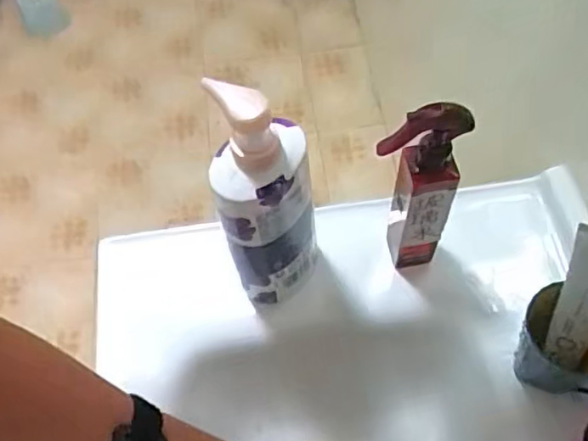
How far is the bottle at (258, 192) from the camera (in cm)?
50.7
